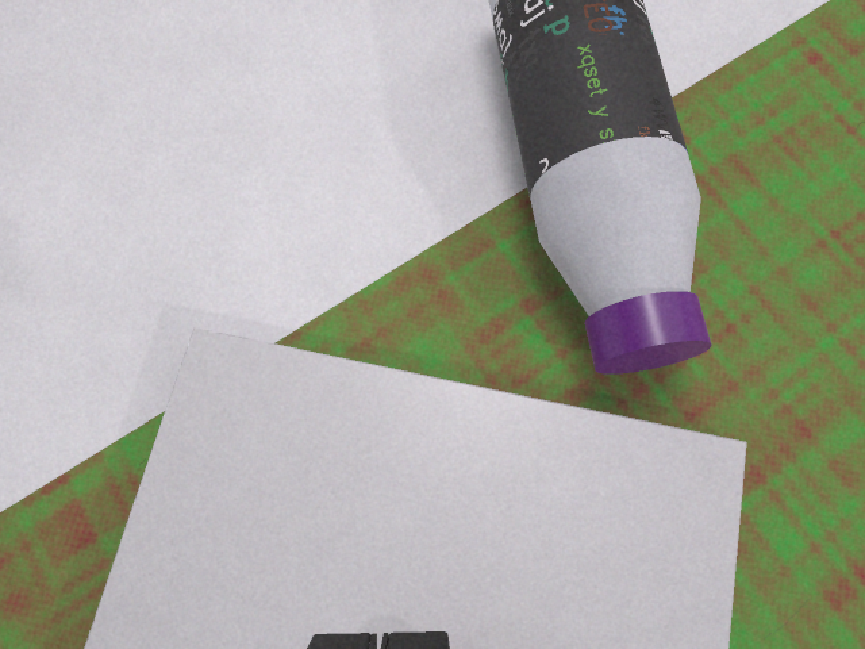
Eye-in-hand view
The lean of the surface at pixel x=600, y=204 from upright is 57 degrees.
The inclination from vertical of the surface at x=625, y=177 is 83 degrees.
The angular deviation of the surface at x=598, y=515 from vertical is 90 degrees.
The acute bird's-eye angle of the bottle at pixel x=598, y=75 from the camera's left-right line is 82 degrees.
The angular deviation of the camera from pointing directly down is 17 degrees.
